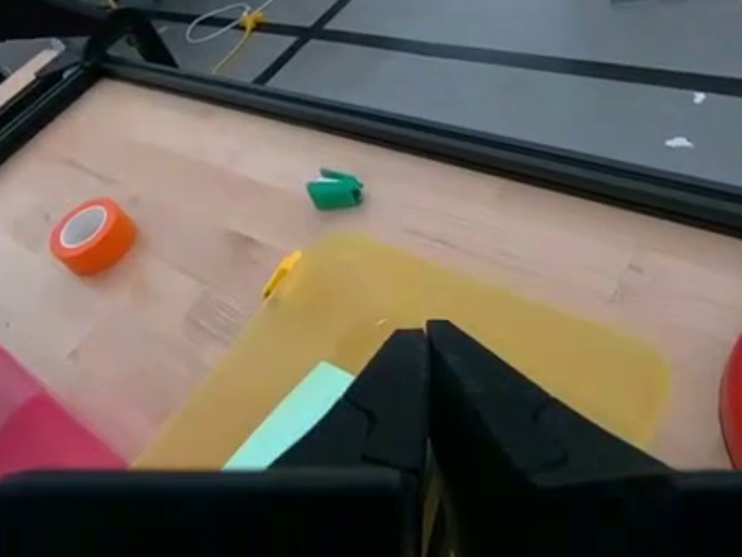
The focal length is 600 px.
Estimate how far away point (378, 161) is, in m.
0.449
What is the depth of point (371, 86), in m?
2.003
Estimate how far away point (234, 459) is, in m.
0.275
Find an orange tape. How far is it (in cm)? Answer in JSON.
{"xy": [91, 241], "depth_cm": 46.0}
